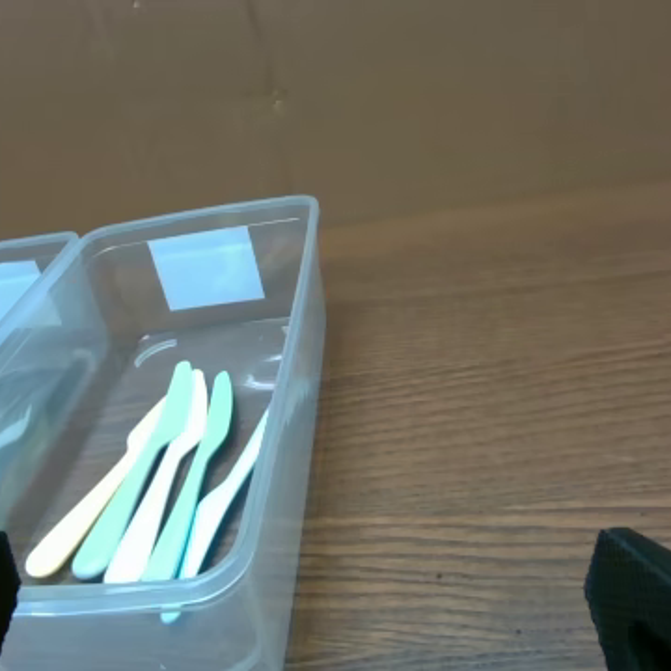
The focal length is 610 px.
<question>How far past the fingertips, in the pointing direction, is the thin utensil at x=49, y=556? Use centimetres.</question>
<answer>17.9cm along the approach axis.</answer>
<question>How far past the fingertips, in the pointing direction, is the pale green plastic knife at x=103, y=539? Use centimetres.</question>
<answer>18.4cm along the approach axis.</answer>
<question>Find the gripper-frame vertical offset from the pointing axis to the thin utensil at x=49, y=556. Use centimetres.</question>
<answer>In the tool frame, the vertical correction needed to align with the thin utensil at x=49, y=556 is 17.9cm down.</answer>
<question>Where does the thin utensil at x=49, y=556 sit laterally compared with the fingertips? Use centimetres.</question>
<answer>Probably 13.7cm to the left.</answer>
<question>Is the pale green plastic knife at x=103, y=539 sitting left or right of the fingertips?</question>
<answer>I'm going with left.</answer>
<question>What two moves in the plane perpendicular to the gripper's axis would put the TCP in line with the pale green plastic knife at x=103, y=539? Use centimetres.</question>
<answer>The gripper should go 10.7cm to the left and 17.2cm down.</answer>
